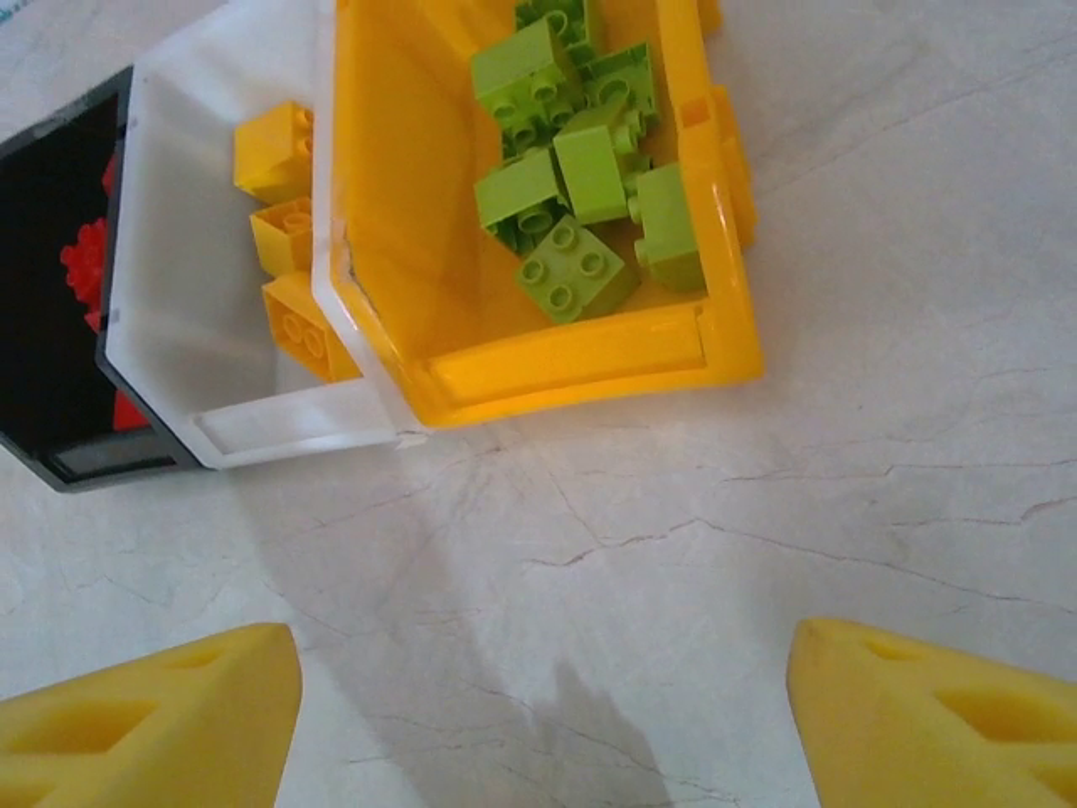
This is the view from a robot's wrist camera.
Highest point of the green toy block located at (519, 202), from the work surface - 3.7 centimetres.
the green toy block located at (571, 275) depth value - 23.5 centimetres.
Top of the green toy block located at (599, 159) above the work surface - 4.7 centimetres.
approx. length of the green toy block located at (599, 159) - 4.0 centimetres.
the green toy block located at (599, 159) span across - 2.7 centimetres.
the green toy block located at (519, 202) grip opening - 3.1 centimetres.
